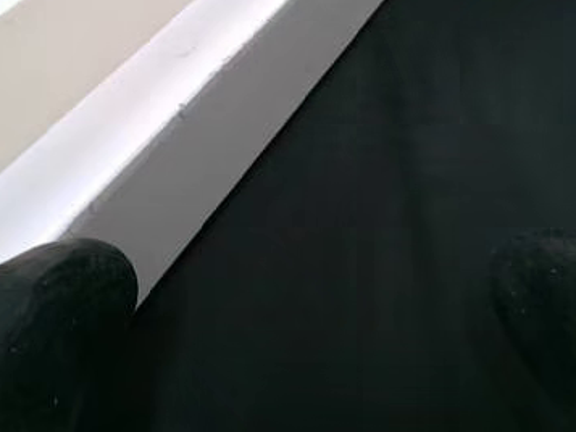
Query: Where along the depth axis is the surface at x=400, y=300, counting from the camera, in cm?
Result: ~11.9 cm
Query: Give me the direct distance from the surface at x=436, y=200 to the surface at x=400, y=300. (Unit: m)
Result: ~0.026 m
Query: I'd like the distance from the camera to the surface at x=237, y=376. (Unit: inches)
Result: ~4.3 in
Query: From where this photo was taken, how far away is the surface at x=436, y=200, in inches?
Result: ~5.3 in
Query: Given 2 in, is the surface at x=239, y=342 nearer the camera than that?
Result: nope
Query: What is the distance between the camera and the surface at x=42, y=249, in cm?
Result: ~8.4 cm
